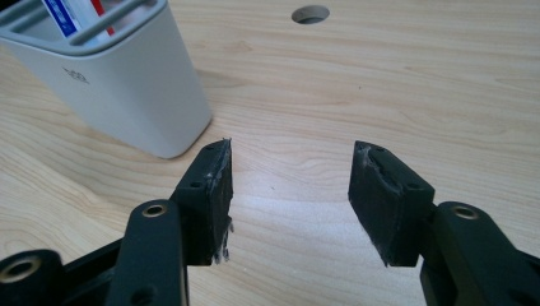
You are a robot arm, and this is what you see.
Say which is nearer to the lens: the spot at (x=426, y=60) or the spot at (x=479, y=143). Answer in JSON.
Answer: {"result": "spot at (x=479, y=143)"}
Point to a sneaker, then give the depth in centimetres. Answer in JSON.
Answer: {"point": null, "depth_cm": null}
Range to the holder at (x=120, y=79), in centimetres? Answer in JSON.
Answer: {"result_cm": 17.7}
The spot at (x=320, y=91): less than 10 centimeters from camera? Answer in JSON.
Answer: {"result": false}
